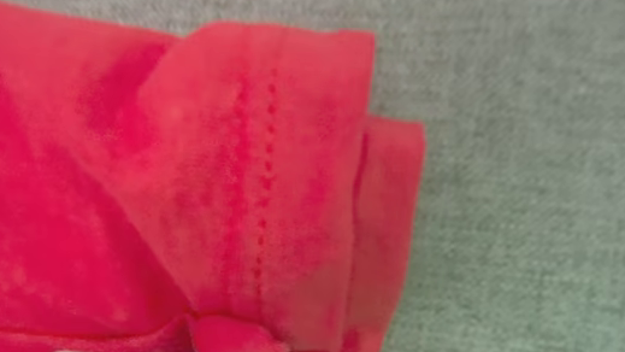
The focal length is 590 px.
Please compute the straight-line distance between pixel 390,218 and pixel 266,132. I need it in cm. Somewhere around 2.2 centimetres.
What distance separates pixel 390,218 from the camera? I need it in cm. I'd estimate 8.9 centimetres.
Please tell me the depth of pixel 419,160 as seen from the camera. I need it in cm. The camera is 9.2 centimetres from pixel 419,160.
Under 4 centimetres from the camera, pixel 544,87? No
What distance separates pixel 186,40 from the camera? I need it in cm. Roughly 8.7 centimetres from the viewpoint.
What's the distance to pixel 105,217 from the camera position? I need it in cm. It's about 8.4 centimetres away.
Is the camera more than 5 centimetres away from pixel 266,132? Yes
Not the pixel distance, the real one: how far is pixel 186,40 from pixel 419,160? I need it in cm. I'd say 3.8 centimetres.
